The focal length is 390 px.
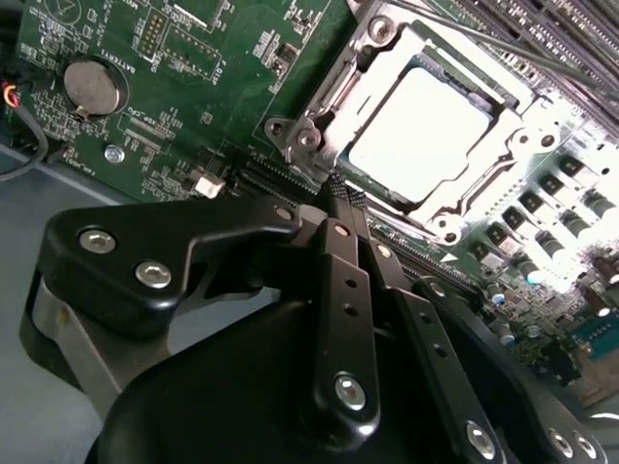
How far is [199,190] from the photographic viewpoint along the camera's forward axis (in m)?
0.15

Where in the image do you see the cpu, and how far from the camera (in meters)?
(419, 132), 0.146 meters

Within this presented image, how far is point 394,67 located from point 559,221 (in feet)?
0.35

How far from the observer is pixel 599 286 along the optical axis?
7.68 inches

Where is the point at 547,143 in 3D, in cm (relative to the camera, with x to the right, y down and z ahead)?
(9.6, -3.6, 15.5)

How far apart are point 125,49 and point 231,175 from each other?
5.9 centimetres

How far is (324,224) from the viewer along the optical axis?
4.66 inches

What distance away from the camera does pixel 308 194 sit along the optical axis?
0.556 feet

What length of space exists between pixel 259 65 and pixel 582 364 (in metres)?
0.23

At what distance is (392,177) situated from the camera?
15.6cm

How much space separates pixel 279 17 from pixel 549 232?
15.0 centimetres

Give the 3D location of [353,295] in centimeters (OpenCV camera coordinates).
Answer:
(1.0, 1.4, 8.8)

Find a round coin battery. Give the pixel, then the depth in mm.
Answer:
(93, 86), 141 mm

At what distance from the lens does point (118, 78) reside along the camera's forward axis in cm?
14.3

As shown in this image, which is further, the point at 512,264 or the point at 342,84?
the point at 512,264

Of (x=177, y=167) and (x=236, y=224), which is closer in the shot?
(x=236, y=224)

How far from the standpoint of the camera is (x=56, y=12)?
5.27 inches

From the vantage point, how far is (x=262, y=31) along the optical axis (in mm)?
136

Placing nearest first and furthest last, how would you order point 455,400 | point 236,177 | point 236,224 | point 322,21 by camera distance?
point 455,400 → point 236,224 → point 322,21 → point 236,177
